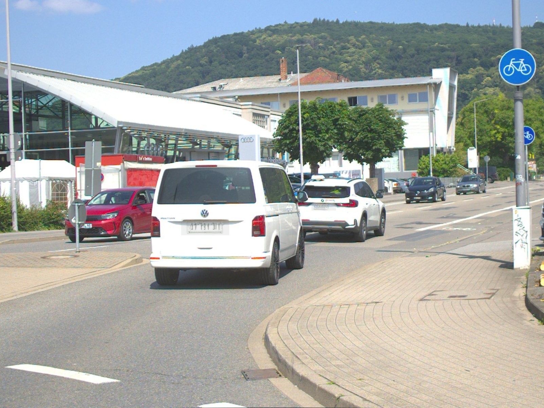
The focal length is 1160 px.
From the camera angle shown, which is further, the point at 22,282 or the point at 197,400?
the point at 22,282

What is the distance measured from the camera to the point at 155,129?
6713 cm

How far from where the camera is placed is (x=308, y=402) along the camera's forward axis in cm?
853

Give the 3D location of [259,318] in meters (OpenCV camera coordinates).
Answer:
(-0.16, 1.40, 14.34)

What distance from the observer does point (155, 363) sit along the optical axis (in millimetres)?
10751

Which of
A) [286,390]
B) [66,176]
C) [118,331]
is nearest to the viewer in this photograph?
[286,390]

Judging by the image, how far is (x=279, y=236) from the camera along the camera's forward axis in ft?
57.8

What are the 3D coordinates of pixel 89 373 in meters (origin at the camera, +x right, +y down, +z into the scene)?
(-1.60, 1.47, 10.21)

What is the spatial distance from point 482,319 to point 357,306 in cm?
286

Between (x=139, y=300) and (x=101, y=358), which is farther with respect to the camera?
(x=139, y=300)

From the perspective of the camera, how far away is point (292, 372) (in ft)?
32.4

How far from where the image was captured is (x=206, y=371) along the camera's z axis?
10217 millimetres

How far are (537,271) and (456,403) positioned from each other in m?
11.1

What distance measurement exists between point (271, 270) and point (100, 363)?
254 inches

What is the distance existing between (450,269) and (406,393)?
1191 cm

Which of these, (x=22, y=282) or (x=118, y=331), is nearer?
(x=118, y=331)

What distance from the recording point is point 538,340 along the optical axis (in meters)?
10.7

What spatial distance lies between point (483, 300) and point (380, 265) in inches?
289

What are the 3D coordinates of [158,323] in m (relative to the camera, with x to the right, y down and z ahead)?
(-1.37, 1.43, 14.06)

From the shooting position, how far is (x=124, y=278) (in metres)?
20.0

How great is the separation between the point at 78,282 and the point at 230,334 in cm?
708

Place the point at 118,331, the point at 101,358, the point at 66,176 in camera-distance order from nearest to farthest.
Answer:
the point at 101,358
the point at 118,331
the point at 66,176

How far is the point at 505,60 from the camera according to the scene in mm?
19194
